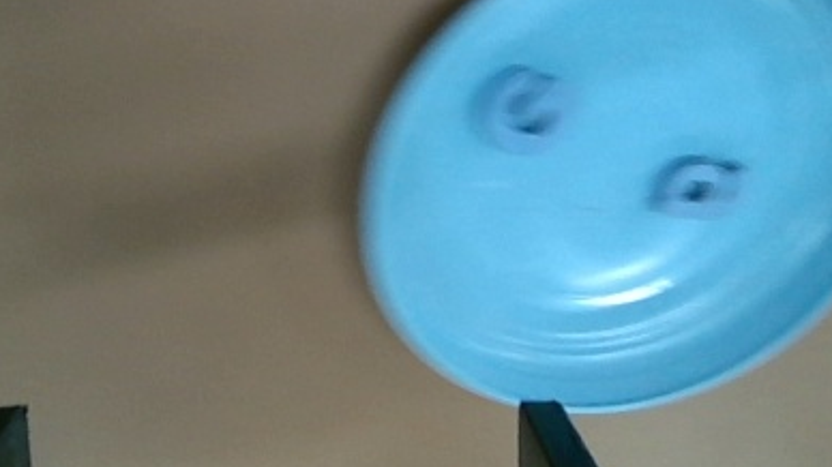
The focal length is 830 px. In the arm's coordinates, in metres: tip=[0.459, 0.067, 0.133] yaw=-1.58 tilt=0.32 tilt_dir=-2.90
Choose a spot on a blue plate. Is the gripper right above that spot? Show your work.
Blue plate: pixel (807, 307)
Going straight down, the gripper lands at: (260, 126)
Offset right in the picture ≈ 0.209 m
Offset up in the picture ≈ -0.080 m
Picture right, in the arm's axes = (cos(yaw), sin(yaw)) = (cos(-1.58), sin(-1.58)) = (-0.009, -1.000)
Picture up, in the arm's axes = (-sin(yaw), cos(yaw)) = (1.000, -0.009)
Move = offset right × picture right + offset up × picture up = 0.209 × (-0.009, -1.000) + (-0.080) × (1.000, -0.009) = (-0.082, -0.208) m
New position = tip + move = (0.459, 0.067) + (-0.082, -0.208) = (0.377, -0.141) m
Length of the move = √((-0.082)² + (-0.208)²) = 0.224 m
Lined up (within 0.02 m)? 0.224 ≥ 0.02, so no
